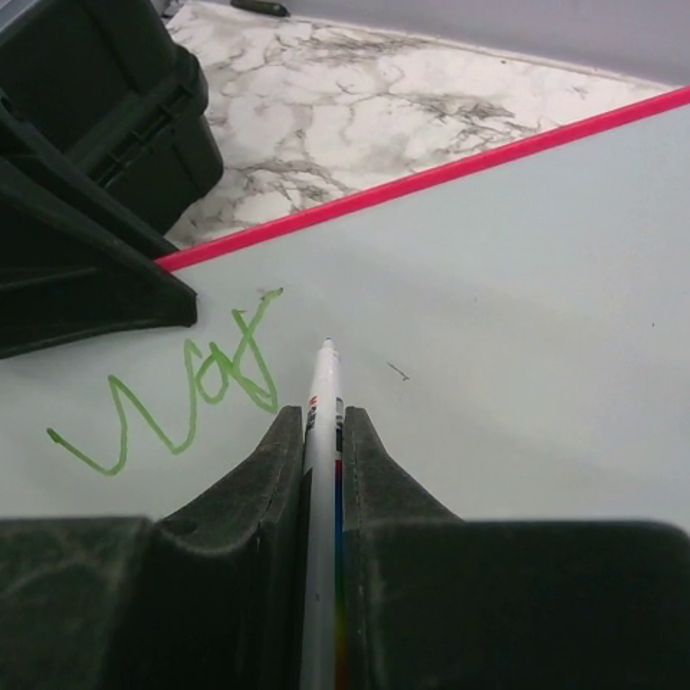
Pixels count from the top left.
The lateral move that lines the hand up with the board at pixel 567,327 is 3.5 in to the right.
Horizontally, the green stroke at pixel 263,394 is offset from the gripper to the left.
